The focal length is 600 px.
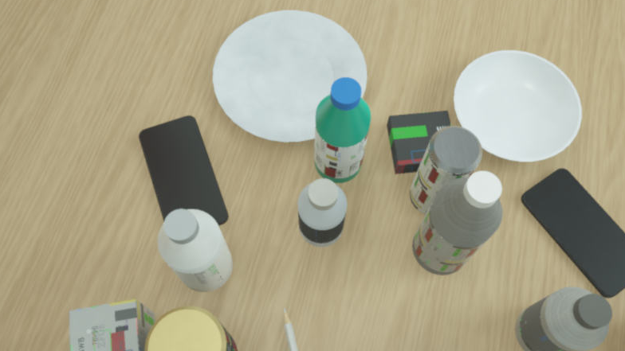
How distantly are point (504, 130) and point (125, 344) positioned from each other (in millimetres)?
502

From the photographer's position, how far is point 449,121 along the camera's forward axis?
28.77 inches

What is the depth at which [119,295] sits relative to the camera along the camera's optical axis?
2.205ft

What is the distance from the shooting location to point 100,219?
0.707m

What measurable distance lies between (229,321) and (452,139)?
30.9 centimetres

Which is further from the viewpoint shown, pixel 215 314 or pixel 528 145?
pixel 528 145

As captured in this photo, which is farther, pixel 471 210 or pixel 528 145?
pixel 528 145

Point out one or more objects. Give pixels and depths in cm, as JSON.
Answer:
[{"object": "plate", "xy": [284, 72], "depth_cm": 78.2}, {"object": "bottle", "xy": [321, 212], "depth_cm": 61.6}, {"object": "box", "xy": [413, 137], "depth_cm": 72.2}]

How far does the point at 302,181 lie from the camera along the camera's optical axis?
28.63 inches

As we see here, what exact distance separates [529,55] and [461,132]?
22.5cm

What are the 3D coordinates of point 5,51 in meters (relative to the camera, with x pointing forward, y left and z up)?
(0.797, 0.402, 0.163)

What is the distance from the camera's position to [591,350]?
0.652 metres

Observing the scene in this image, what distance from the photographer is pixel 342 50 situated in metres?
0.788

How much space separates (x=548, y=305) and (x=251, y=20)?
0.503m

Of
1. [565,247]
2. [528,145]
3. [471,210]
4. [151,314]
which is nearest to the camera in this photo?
[471,210]

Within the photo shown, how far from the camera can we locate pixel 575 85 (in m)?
0.783

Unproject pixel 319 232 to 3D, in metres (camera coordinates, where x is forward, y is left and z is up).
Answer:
(0.646, -0.007, -0.061)

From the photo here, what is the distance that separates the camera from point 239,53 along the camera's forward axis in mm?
786
